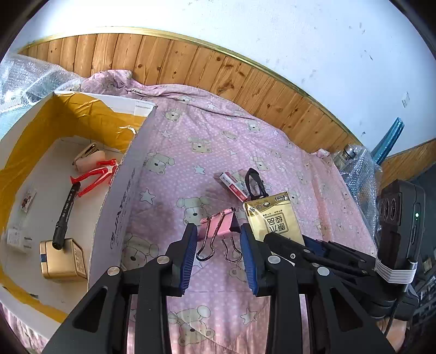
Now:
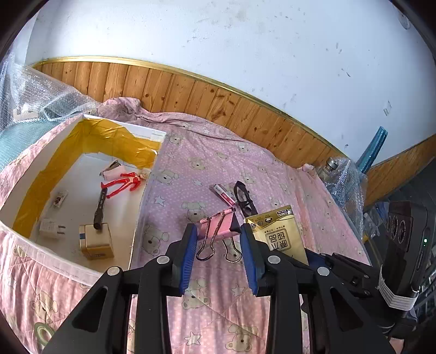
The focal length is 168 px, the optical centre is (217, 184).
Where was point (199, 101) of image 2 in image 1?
[202, 71]
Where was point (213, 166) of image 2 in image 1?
[219, 148]
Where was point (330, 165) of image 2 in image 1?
[348, 153]
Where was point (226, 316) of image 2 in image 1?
[234, 347]
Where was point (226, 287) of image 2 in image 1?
[235, 314]
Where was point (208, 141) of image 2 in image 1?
[212, 117]
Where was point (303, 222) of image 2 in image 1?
[322, 219]
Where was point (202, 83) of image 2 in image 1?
[206, 50]
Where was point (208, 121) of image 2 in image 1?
[213, 95]
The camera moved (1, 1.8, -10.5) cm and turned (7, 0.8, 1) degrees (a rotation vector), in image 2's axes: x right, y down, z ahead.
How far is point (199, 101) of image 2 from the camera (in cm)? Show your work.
Match in image 1: (202, 71)
Lens distortion: too large to triangulate
Depth ≈ 58.8 cm
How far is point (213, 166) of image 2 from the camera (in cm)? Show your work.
Match in image 1: (219, 148)
Lens distortion: small
Corrected for the turn = (219, 148) rotated by (-7, -0.8, -1) degrees = (216, 169)
Parallax in x = 216 - 213 = 3 px, too small to triangulate
Depth ≈ 54.2 cm
